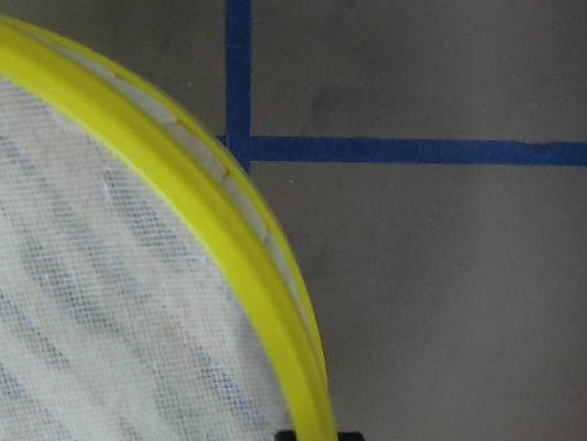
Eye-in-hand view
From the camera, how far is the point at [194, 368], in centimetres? roughly 16.7 centimetres
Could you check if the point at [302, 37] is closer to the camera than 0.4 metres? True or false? true
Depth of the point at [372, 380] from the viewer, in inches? roughly 11.1 inches
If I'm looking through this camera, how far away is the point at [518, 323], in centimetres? roughly 28.2 centimetres
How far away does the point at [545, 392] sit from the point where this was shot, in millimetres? roughly 290 millimetres
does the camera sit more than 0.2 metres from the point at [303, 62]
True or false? true
